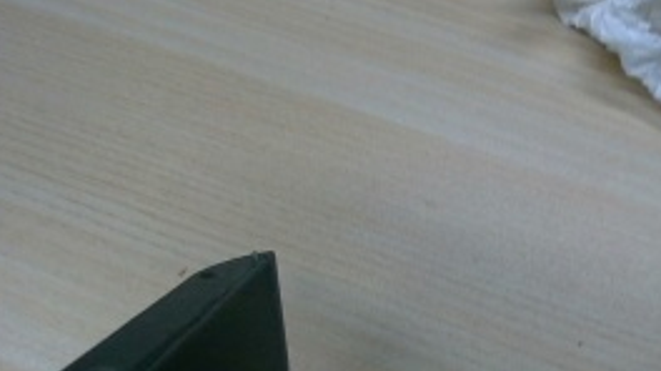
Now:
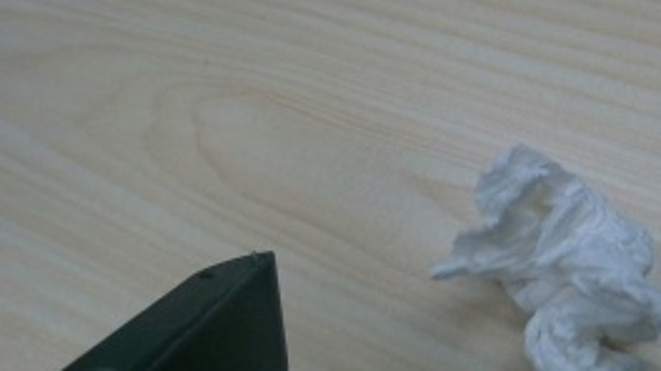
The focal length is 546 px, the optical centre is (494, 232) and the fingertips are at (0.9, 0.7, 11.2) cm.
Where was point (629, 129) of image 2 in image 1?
out of view
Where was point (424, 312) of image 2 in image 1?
[493, 34]
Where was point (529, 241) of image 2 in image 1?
out of view
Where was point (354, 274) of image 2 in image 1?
[429, 11]
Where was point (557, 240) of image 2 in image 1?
out of view
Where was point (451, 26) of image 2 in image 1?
out of view
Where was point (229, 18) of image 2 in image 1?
out of view
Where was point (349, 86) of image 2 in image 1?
out of view
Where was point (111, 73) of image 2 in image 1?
out of view
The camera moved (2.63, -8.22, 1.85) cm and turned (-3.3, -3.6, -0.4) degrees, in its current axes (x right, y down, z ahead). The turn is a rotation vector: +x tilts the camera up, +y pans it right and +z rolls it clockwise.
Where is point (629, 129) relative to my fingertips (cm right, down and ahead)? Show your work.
Same point in image 1: out of view, so can't triangulate
Depth ≈ 14.9 cm
Right of the camera = (x - centre x) * depth / focal length = (629 - 494) * 14.9 / 546 = 3.7 cm
Down from the camera = (y - centre y) * depth / focal length = (129 - 232) * 14.9 / 546 = -2.8 cm
From the fingertips = (right, down, depth) - fingertips = (3.7, -2.8, 14.9) - (0.9, 0.7, 11.2) = (2.8, -3.5, 3.7) cm
Is that point where the fingertips would close? no
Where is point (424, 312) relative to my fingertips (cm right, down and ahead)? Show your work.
Same point in image 1: (493, 34)
Lens distortion: small
Corrected for the turn = (493, 34) rotated by (3.3, 3.6, 0.4) degrees = (529, -3)
Shift in y = -3 - 312 = -315 px
Pixels from centre = -3 - 232 = -235 px
Depth = (focal length * move down - pixels from centre * move ahead) / shift = (546 * (-8.22) - (-235) * 1.85) / (-315) = (-4488.12 - (-434.75)) / (-315) = -4053.37 / (-315) = 12.9 cm
Right of the camera = (x - centre x) * depth / focal length = (424 - 494) * 12.9 / 546 = -1.7 cm
Down from the camera = (y - centre y) * depth / focal length = (312 - 232) * 12.9 / 546 = 1.9 cm
From the fingertips = (right, down, depth) - fingertips = (-1.7, 1.9, 12.9) - (0.9, 0.7, 11.2) = (-2.6, 1.2, 1.7) cm
Is that point where the fingertips would close? maybe
